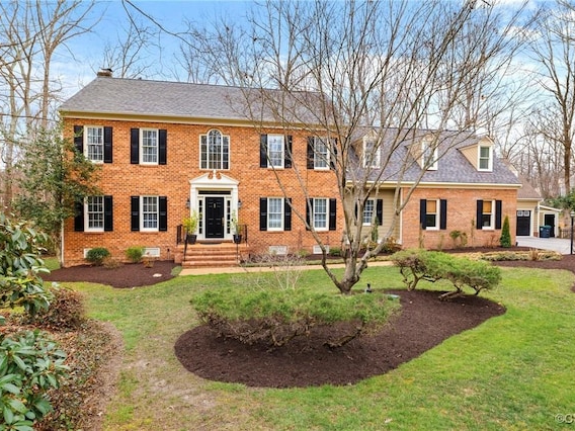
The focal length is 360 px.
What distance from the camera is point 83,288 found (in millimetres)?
10140

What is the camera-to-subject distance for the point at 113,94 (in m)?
14.9

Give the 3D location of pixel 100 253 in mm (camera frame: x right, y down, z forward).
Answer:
(-7011, 1427, 13683)

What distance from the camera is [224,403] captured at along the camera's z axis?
3.85 m

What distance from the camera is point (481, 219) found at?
59.4 feet

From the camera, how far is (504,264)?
12837 mm

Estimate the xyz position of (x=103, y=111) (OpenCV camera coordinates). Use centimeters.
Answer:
(-694, -393, 1378)

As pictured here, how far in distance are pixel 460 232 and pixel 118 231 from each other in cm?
1556

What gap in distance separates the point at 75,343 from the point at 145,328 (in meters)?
1.19

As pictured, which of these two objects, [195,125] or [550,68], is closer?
[195,125]

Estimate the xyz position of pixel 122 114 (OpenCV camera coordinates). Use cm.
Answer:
(-633, -388, 1401)

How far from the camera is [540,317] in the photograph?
6617 mm

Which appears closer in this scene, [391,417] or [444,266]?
[391,417]

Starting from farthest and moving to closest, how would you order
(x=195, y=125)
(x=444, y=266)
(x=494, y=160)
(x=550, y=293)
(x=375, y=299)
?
(x=494, y=160) > (x=195, y=125) > (x=550, y=293) > (x=444, y=266) > (x=375, y=299)

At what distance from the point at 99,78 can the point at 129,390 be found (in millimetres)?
15420

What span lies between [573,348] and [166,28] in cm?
668

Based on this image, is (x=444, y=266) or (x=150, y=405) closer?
(x=150, y=405)

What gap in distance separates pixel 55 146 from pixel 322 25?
448 inches

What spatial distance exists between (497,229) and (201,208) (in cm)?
1462

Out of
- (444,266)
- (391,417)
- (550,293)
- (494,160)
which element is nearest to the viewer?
(391,417)

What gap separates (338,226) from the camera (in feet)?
52.9

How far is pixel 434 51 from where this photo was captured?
5103mm

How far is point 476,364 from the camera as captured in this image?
468 centimetres
